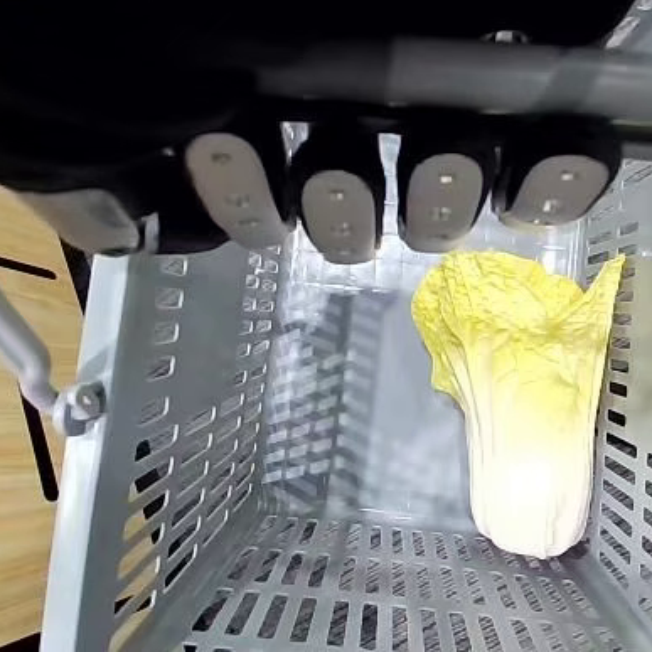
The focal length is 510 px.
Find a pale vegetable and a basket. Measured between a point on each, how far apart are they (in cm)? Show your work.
Pale vegetable: pixel (516, 339), depth ≈ 30.9 cm
Basket: pixel (265, 496), depth ≈ 33.9 cm
Difference in the image plane ≈ 19.1 cm
Depth difference = 33.9 - 30.9 = 3.0 cm
Distance = √(difference in the image plane² + depth difference²) = √(19.1² + 3.0²) = 19.3 cm
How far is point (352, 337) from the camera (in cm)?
34.4
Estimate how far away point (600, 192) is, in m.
0.08
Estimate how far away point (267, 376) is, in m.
0.34
